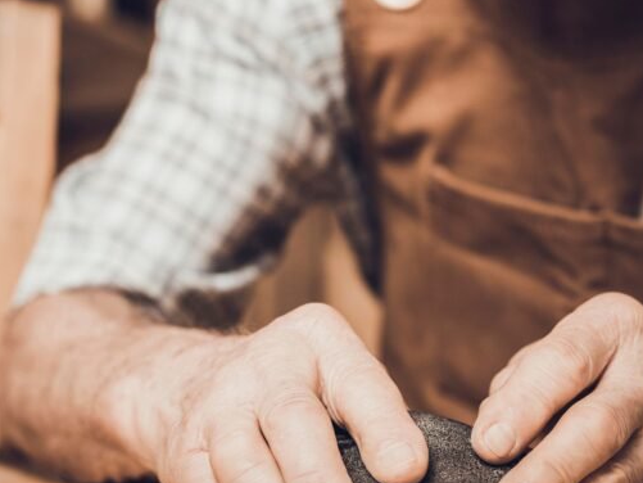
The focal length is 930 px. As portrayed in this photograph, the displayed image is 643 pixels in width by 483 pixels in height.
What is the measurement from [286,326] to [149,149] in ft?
1.22

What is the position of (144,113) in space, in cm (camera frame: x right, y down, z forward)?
(-16, -12, 84)

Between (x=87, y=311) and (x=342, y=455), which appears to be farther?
(x=87, y=311)

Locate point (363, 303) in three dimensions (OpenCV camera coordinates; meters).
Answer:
(0.04, 0.06, 0.98)

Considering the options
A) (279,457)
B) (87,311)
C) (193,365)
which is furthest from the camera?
(87,311)

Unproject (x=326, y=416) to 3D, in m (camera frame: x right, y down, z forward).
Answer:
(0.00, 0.08, 0.45)

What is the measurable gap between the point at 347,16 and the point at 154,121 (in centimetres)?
20

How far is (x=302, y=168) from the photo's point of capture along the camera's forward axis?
2.90ft

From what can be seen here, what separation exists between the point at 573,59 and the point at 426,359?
28 centimetres

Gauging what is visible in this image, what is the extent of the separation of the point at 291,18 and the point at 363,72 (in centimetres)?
11

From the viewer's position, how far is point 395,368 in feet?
2.81

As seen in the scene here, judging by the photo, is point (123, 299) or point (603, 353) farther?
point (123, 299)

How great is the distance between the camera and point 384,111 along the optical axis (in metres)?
0.80

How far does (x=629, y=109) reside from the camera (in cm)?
74

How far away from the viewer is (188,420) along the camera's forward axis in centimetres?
51

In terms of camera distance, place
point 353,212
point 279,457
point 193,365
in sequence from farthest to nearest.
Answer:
point 353,212, point 193,365, point 279,457

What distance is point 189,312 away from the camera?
820mm

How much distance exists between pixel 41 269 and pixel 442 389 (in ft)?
1.18

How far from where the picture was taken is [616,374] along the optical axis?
1.61ft

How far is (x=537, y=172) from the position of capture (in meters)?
0.75

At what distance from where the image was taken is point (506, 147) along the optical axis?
2.49 feet

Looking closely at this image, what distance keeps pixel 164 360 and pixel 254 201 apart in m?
0.28
